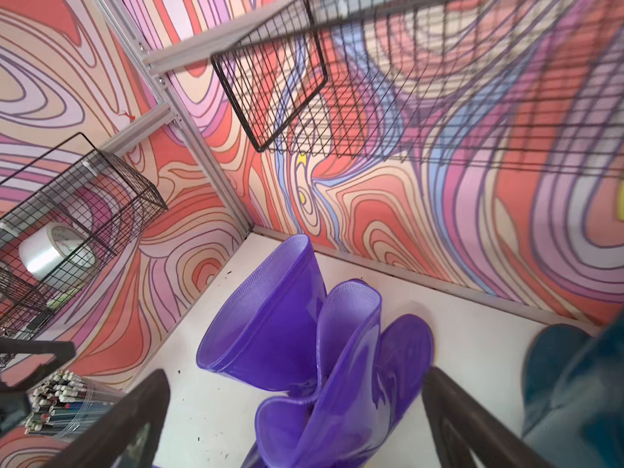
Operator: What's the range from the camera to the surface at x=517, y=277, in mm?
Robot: ~446 millimeters
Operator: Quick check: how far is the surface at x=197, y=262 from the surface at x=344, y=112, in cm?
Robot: ~56.6 centimeters
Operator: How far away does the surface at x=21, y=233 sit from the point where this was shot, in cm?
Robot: ~42.1 centimeters
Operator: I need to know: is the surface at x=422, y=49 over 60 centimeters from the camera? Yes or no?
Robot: no
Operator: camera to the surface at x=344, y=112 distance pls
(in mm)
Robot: ~416 millimeters
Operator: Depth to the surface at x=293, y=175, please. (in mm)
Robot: ~582 millimeters
